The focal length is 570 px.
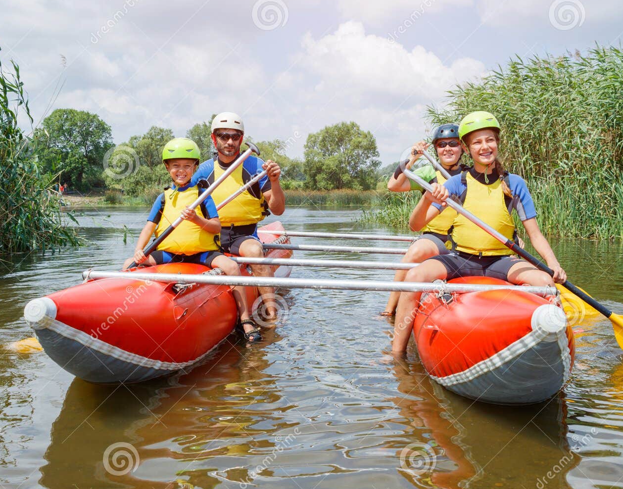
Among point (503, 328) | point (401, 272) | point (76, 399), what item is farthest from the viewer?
point (401, 272)

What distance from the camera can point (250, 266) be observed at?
17.6ft

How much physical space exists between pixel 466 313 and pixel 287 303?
3.65 metres

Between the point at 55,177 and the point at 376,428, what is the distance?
9.29 meters

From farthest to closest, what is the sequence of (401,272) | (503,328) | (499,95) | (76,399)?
(499,95), (401,272), (76,399), (503,328)

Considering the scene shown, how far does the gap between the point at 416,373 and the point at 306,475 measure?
5.28ft

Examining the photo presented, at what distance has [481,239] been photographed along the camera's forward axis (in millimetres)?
3930

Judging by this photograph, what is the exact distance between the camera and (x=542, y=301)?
289 cm

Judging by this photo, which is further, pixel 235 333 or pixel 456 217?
pixel 235 333

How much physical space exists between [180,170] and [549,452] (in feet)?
11.4

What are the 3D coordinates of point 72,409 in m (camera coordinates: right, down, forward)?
(-1.40, 0.97, 3.45)

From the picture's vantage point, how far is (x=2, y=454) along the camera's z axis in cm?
285

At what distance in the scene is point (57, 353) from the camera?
10.6 feet

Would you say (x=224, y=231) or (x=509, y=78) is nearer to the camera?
(x=224, y=231)

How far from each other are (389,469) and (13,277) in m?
6.74

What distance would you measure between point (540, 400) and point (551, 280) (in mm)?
783

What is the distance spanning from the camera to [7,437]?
306 centimetres

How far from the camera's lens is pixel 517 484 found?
8.02ft

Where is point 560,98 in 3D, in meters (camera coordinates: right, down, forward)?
(5.03, -2.96, 11.29)

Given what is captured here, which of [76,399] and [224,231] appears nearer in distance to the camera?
[76,399]

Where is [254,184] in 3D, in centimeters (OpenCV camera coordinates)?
(-55, -58, 552)

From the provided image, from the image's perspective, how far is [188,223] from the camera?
477 cm

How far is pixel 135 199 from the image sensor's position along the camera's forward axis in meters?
35.6
